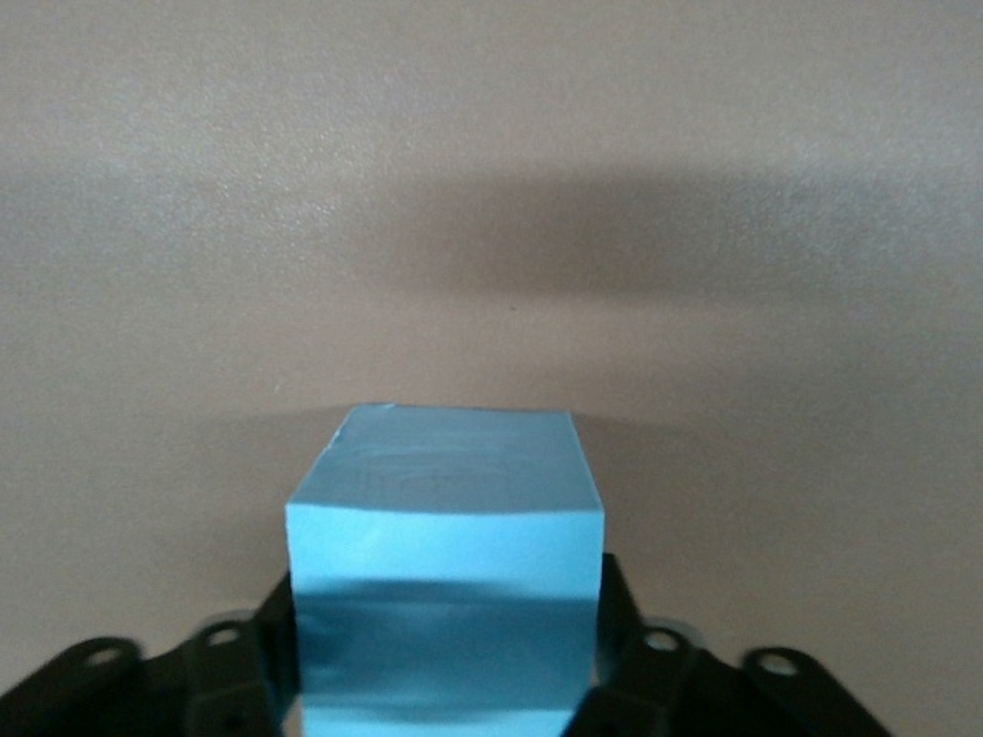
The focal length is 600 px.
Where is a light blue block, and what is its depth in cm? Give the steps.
Location: (446, 528)
Edge pixels: (292, 571), (599, 571)
Apparent size = 599 - 292 = 307 px
Actual size ≈ 6.1 cm
Distance = focal length * actual size / apparent size = 600 * 6.1 / 307 = 11.9 cm
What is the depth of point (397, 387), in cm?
16.3
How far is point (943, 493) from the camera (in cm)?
17.3
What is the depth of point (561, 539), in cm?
11.7
